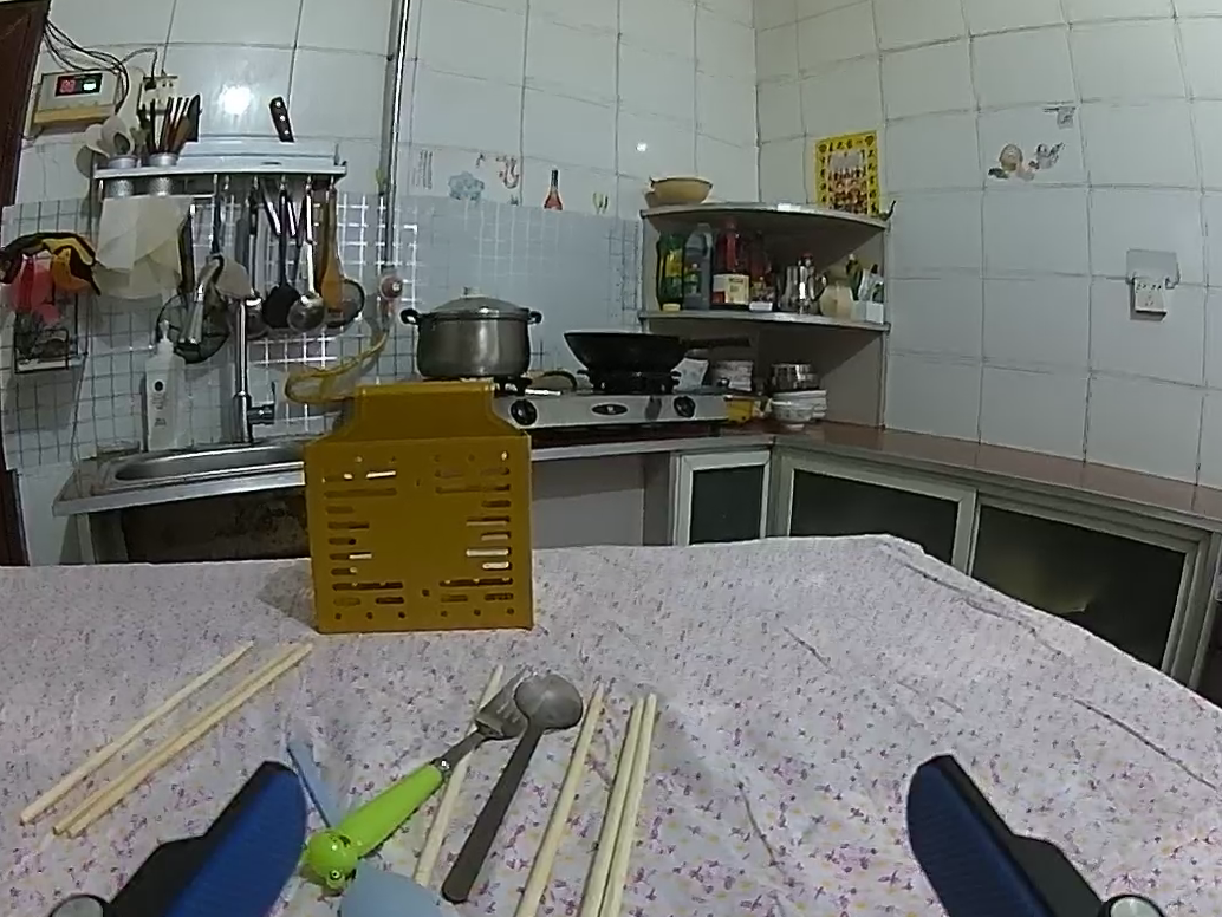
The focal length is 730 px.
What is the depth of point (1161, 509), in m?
0.98
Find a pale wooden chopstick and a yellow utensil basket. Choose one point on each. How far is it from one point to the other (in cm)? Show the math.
Pale wooden chopstick: pixel (242, 650), depth ~ 42.4 cm
Yellow utensil basket: pixel (420, 485), depth ~ 45.7 cm
Offset in the image plane ~ 15.5 cm
Depth offset = 45.7 - 42.4 = 3.3 cm
Straight-line distance = sqrt(offset in the image plane**2 + depth offset**2) = sqrt(15.5**2 + 3.3**2) = 15.8 cm
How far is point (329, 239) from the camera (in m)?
1.45
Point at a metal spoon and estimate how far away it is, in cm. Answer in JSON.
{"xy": [544, 698], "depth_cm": 36.0}
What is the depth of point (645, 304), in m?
2.11
